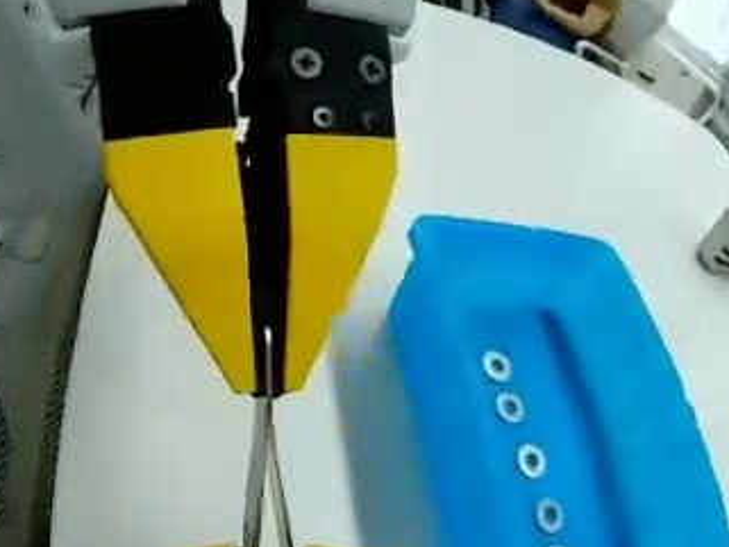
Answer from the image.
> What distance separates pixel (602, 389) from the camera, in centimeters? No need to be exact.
21cm
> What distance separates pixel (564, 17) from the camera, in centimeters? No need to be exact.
157cm
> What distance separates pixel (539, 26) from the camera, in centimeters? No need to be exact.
161cm
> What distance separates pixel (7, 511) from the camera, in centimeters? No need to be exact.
13cm
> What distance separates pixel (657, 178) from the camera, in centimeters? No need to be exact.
48cm
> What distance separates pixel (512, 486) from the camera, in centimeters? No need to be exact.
18cm
